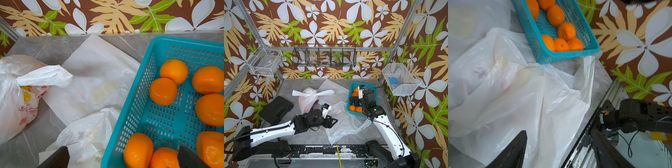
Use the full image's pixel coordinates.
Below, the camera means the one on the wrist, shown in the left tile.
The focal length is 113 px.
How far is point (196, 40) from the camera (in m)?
0.290
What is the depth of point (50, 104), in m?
0.402
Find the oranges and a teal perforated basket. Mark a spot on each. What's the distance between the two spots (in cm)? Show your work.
Oranges: at (214, 109), depth ≈ 25.8 cm
Teal perforated basket: at (206, 43), depth ≈ 28.0 cm
Gap across the image ≈ 14.9 cm
Depth gap = 28.0 − 25.8 = 2.2 cm
Distance = √(gap across the image² + depth gap²) = √(14.9² + 2.2²) = 15.1 cm
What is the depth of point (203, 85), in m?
0.292
